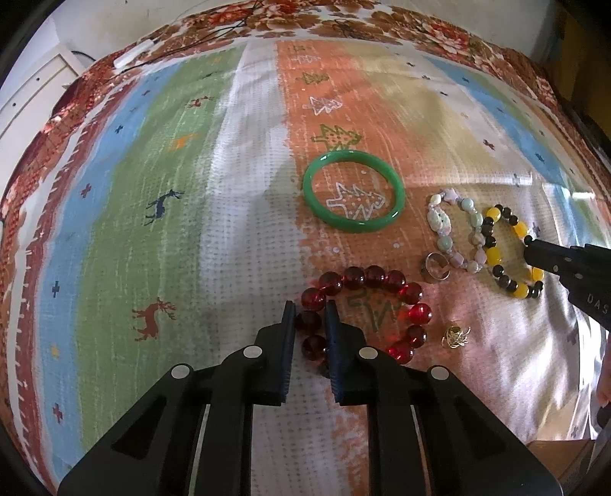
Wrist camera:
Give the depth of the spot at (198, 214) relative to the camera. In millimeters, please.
147 mm from the camera.
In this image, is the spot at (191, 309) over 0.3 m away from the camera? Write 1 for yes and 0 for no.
0
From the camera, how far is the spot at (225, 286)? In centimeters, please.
12.7 cm, roughly.
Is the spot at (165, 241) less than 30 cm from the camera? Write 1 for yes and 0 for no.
1
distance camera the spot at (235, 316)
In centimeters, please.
The camera is 12.0 cm from the spot at (235, 316).
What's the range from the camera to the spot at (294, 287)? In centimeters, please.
It's 13.0 cm away.
